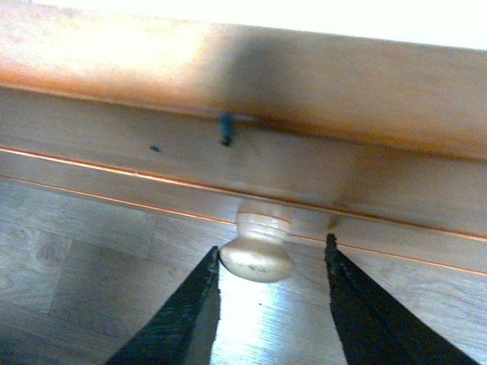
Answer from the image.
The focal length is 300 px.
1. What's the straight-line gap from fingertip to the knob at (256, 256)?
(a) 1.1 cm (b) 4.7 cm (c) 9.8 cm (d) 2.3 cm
a
